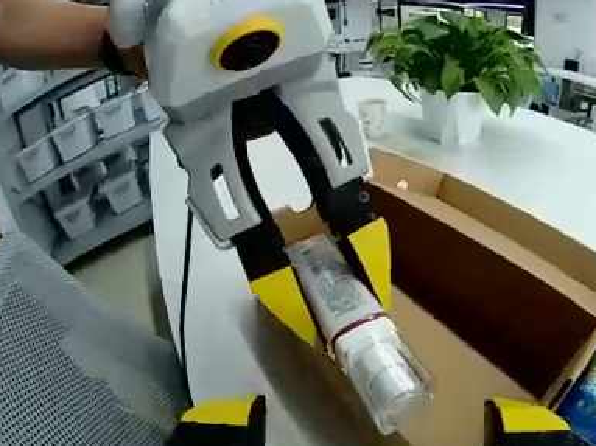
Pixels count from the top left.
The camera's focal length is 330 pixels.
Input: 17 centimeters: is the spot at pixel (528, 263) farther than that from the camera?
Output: yes
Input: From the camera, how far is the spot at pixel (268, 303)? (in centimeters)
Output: 14.4 centimeters
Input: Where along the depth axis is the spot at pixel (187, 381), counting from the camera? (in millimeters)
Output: 276 millimeters
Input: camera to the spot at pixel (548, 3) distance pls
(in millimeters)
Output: 2999 millimeters
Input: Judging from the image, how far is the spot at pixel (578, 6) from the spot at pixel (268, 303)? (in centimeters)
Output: 556.9 centimeters
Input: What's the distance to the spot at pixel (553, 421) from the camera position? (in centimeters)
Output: 5.6 centimeters
